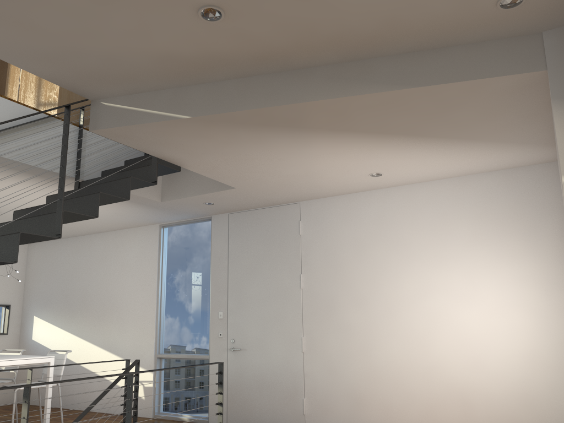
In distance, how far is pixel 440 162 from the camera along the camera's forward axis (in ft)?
12.4

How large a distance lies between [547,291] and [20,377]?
6546mm

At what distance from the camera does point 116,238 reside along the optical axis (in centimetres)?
618

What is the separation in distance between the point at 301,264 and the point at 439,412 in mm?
1770

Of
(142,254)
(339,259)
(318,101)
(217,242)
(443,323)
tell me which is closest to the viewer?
(318,101)

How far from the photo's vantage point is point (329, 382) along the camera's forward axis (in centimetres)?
442

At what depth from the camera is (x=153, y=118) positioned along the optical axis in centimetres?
295

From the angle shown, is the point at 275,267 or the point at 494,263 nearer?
the point at 494,263

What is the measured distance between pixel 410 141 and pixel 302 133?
2.51ft

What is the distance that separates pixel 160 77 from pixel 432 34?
4.95 feet

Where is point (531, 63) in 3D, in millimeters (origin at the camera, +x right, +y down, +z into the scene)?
(1245, -801, 2433)

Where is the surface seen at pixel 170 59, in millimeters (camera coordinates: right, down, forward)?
(-603, -890, 2642)

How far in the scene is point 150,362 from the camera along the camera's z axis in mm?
5554

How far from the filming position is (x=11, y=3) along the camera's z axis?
2166mm

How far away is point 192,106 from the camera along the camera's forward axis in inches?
114

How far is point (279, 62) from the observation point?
269 cm

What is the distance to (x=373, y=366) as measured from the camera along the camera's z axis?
4245 mm

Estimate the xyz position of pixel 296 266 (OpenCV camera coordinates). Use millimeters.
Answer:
(143, 418, 4792)

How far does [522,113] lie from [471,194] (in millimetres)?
1247

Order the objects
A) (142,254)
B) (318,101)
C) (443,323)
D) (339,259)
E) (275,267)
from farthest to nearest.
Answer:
(142,254) → (275,267) → (339,259) → (443,323) → (318,101)

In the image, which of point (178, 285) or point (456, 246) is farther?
point (178, 285)

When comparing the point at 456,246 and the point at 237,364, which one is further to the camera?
the point at 237,364

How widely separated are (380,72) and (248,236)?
2829 mm
